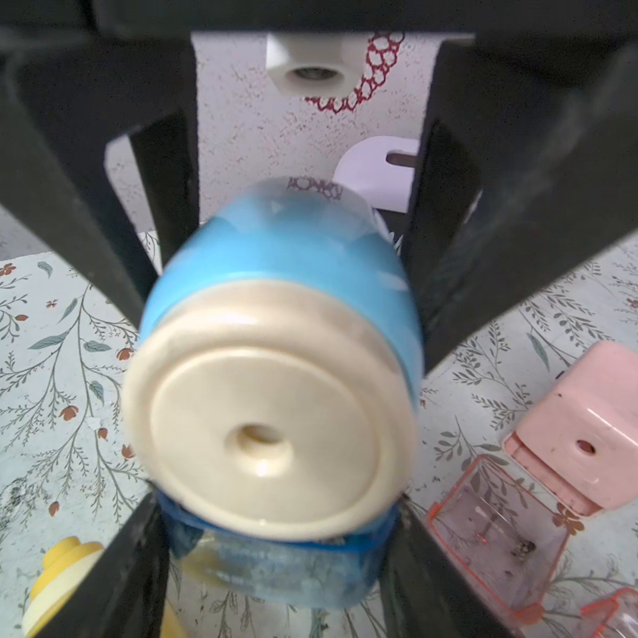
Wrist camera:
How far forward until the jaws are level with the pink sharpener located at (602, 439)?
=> roughly 7.0 centimetres
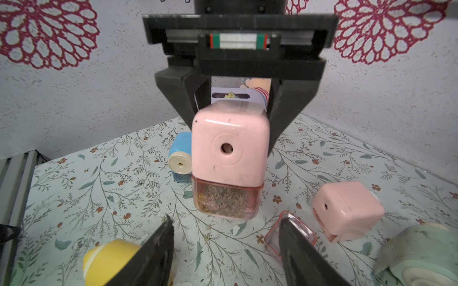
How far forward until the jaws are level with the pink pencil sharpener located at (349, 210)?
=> roughly 8.9 centimetres
